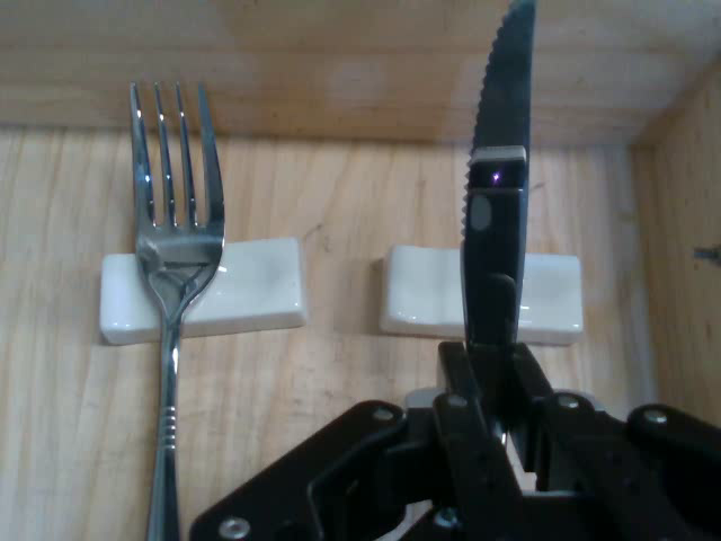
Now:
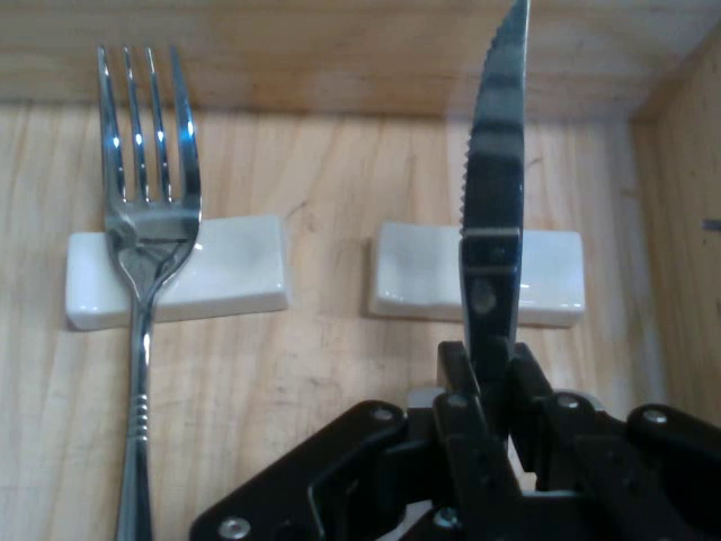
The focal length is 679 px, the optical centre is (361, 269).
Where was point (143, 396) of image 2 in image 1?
[172, 407]
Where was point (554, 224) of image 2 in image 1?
[555, 247]
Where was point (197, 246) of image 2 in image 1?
[221, 268]
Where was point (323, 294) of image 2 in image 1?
[338, 312]
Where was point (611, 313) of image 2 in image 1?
[608, 332]
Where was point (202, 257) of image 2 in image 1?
[225, 278]
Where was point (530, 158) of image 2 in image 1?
[533, 183]
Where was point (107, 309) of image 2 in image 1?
[138, 326]
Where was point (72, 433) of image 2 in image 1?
[105, 440]
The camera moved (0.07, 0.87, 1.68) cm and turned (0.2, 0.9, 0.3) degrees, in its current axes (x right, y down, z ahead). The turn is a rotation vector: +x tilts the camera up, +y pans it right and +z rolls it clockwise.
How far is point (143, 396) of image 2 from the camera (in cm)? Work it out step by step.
Same point in image 1: (172, 407)
Lens distortion: small
With the camera's turn undone = (172, 407) rotated by (-0.2, -0.9, -0.3) degrees = (161, 411)
Disparity in x = 161 - 143 = 18 px
Pixels from centre = 161 - 361 = -200 px
Depth = (focal length × move right - pixels from centre × move ahead) / disparity = (679 × 0.07 - (-200) × 1.68) / 18 = (47.53 - (-336)) / 18 = 383.53 / 18 = 21.3 cm
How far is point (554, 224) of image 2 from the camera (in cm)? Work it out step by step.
Same point in image 1: (555, 247)
Lens distortion: small
With the camera's turn undone = (555, 247) rotated by (-0.2, -0.9, -0.3) degrees = (543, 248)
Disparity in y = 248 - 224 = 24 px
Pixels from centre = 248 - 269 = -21 px
Depth = (focal length × move down - pixels from centre × move ahead) / disparity = (679 × 0.87 - (-21) × 1.68) / 24 = (590.73 - (-35.28)) / 24 = 626.01 / 24 = 26.1 cm
